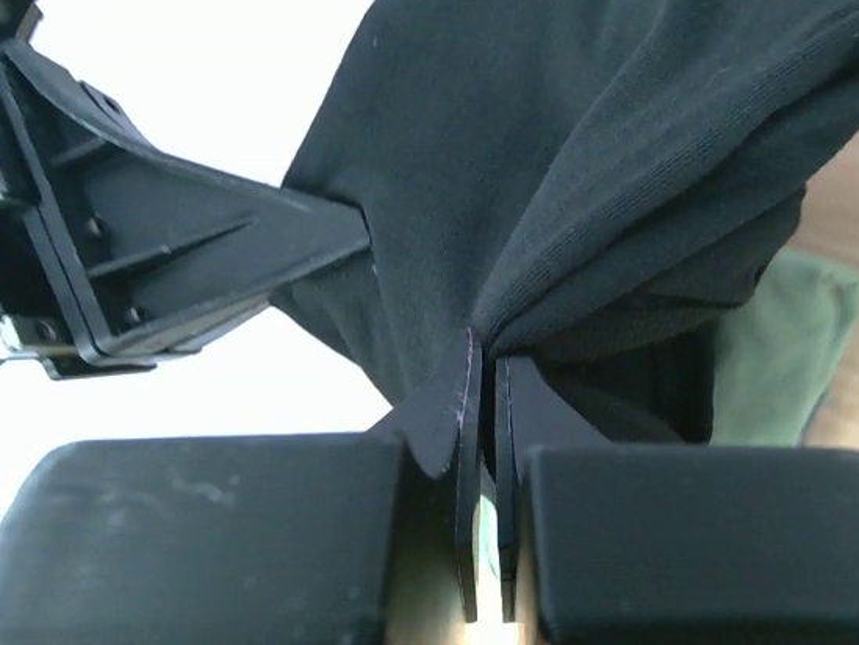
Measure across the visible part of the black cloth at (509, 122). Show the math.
Actual span ≈ 13.9 cm
Endpoints: (357, 32), (759, 272)
Span in pixels = sqrt((759 - 357)^2 + (272 - 32)^2) = 468 px
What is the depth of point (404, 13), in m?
0.190
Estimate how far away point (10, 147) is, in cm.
17.0
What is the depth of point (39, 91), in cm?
17.5
